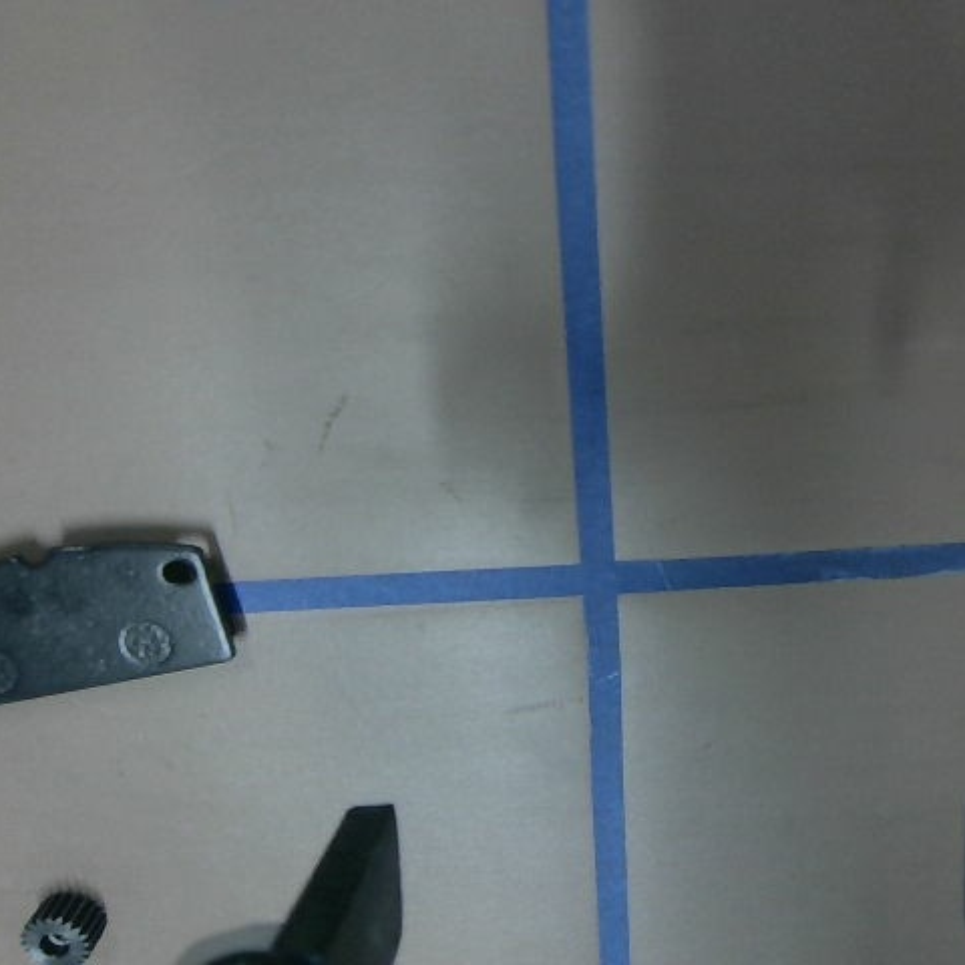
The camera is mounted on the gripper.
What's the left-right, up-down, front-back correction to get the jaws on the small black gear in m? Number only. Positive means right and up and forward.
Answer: (-0.182, -0.096, 0.122)
